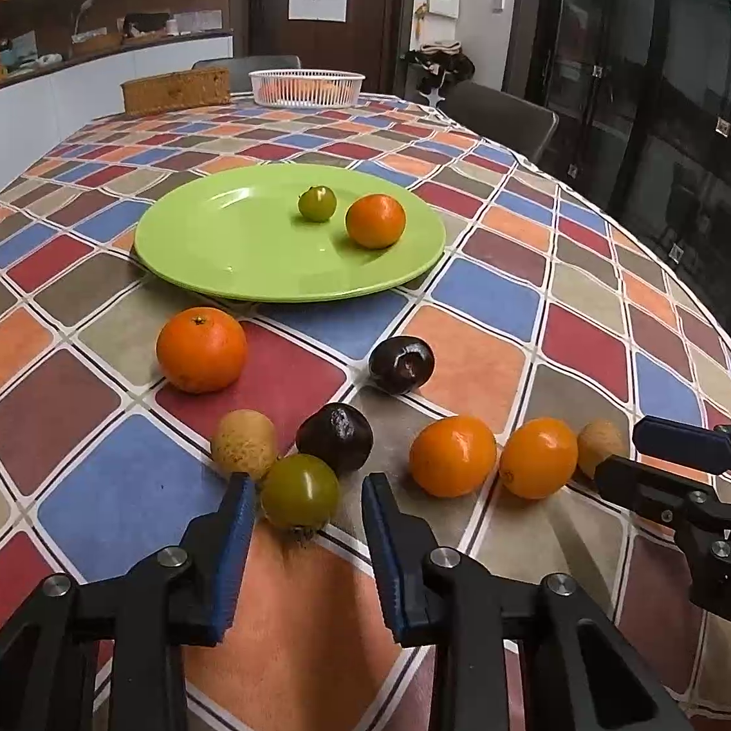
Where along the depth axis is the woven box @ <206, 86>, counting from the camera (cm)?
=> Roughly 69.5 cm.
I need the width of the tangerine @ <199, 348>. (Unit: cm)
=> Roughly 3.9 cm.
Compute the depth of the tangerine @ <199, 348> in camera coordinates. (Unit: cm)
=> Roughly 15.8 cm.
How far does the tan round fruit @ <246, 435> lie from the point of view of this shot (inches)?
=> Roughly 5.4 in.
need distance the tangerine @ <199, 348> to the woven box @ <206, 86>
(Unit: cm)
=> Roughly 87.1 cm.
